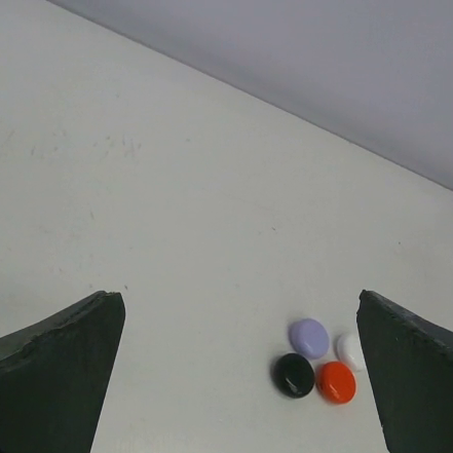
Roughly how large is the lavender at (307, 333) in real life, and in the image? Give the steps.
Actual size: about 5.0 cm
Opposite edges: (302, 318), (316, 359)
Apparent size = sqrt((316 - 302)^2 + (359 - 318)^2) = 43 px
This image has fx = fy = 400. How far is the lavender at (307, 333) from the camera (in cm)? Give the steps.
Distance = focal length * actual size / apparent size = 400 * 5.0 / 43 = 46.5 cm
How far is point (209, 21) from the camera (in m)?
0.64
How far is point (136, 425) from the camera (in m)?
0.35
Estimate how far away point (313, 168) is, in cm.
69.6
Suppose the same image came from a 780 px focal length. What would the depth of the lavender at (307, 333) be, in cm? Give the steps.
Distance = focal length * actual size / apparent size = 780 * 5.0 / 43 = 90.7 cm
